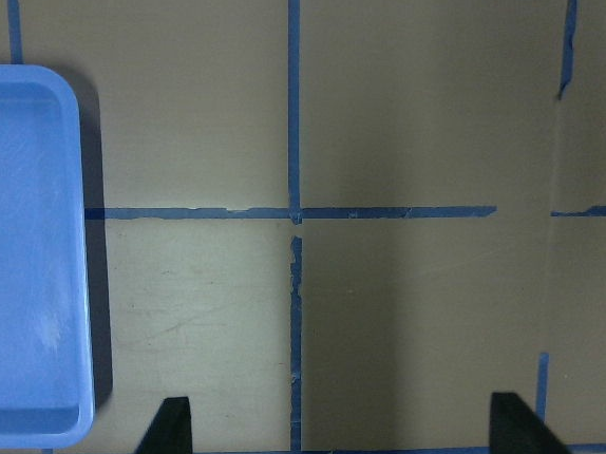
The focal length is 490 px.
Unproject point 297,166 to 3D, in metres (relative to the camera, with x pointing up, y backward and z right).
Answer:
(0.055, -0.440, -0.005)

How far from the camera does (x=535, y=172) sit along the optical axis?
17.66 inches

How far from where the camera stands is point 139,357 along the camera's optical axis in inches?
18.07

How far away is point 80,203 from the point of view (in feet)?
1.35

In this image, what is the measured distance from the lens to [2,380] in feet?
1.50

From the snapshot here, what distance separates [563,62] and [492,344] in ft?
0.87

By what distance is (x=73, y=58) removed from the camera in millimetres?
420

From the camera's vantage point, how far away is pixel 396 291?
45.9 centimetres

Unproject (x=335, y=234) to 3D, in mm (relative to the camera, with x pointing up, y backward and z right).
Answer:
(-7, -450, 30)

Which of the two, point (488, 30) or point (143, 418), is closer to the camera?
point (488, 30)

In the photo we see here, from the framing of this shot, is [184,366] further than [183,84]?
Yes

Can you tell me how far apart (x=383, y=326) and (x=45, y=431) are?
322mm

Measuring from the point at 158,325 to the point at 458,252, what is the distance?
28.7 centimetres

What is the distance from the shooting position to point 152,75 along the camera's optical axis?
42.4 centimetres

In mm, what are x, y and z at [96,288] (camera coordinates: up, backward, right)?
(-57, -448, -190)

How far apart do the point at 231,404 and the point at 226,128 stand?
26.1 centimetres

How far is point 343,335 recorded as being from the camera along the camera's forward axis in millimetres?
463

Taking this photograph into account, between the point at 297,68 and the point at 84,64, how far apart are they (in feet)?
0.60

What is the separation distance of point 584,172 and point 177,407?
1.446 feet

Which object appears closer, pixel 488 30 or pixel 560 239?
pixel 488 30

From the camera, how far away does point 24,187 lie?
43.3 centimetres
